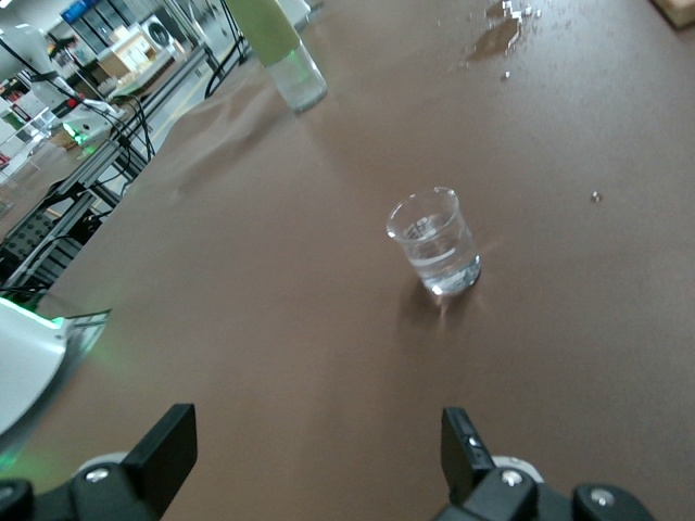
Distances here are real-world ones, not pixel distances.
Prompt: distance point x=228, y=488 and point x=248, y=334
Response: ~13.0 cm

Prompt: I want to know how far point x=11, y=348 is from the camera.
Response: ~46.6 cm

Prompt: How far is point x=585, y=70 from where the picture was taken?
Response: ~39.0 cm

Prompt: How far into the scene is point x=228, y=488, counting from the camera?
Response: ~28.0 cm

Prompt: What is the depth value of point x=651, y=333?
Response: ~21.6 cm

